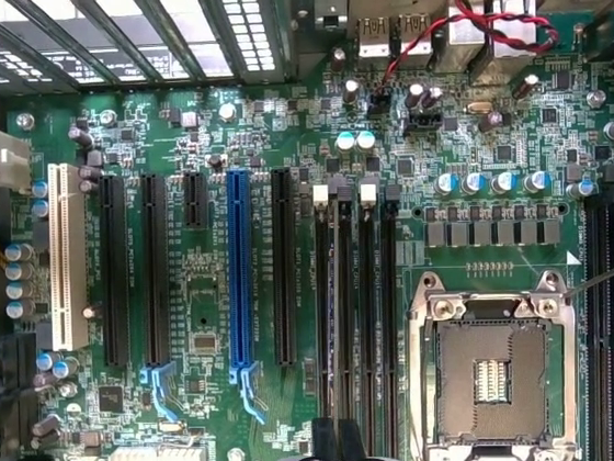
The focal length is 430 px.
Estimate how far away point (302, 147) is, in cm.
20.5
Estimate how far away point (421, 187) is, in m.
0.202
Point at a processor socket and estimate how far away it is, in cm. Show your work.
Pixel: (490, 379)
Endpoints: (409, 375), (576, 375)
Size in the image = 576 − 409 = 167 px
Actual size ≈ 7.7 cm
Distance = focal length × actual size ÷ size in the image = 430 × 7.7 ÷ 167 = 19.8 cm
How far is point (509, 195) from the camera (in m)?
0.200
